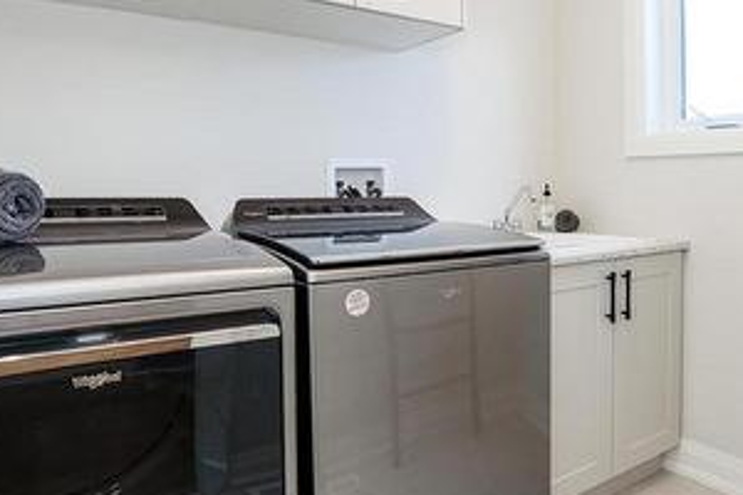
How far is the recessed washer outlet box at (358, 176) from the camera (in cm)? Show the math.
Edges: (326, 176), (390, 178)
Physical span ≈ 22.8 cm
Span in the image = √((390 - 326)² + (178 - 176)²) = 64 px
Focal length ≈ 580 px
Distance from the camera = focal length × physical span / span in the image = 580 × 22.8 / 64 = 206.6 cm
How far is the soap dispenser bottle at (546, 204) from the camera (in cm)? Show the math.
Edges: (549, 183), (547, 231)
Physical span ≈ 20.9 cm
Span in the image = √((549 - 547)² + (231 - 183)²) = 48 px
Distance from the camera = focal length × physical span / span in the image = 580 × 20.9 / 48 = 252.5 cm
